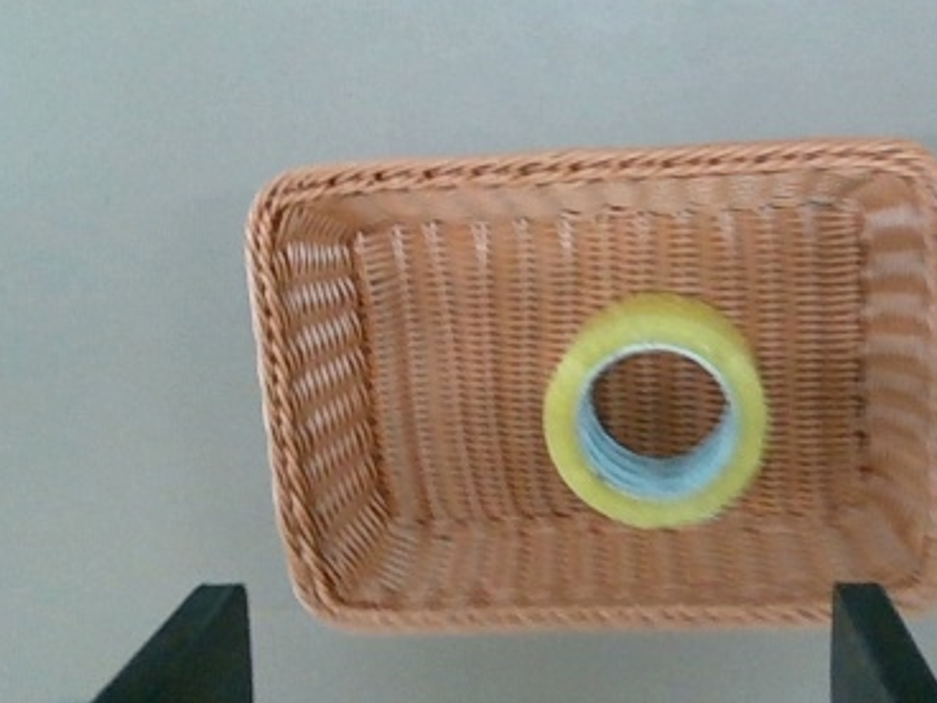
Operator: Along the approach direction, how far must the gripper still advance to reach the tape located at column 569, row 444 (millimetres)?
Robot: I'd say 327 millimetres.
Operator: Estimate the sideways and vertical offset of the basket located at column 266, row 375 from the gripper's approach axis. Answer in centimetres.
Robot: The in-plane displacement from the gripper axis to the basket located at column 266, row 375 amounts to 16.0 centimetres to the left and 3.8 centimetres down.
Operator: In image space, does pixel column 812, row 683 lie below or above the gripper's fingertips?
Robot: Pixel column 812, row 683 appears below the gripper's fingertips in the image.
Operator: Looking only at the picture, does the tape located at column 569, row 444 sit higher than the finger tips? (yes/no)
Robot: Yes.
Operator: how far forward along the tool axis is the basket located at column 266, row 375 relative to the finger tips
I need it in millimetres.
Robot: About 324 millimetres along the axis.
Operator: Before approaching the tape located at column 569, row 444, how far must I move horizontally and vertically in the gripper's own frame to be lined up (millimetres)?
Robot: The sideways and vertical offset from the gripper's axis to the tape located at column 569, row 444 is 9 millimetres to the left and 73 millimetres down.
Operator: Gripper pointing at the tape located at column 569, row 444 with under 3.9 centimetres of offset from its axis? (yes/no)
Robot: no
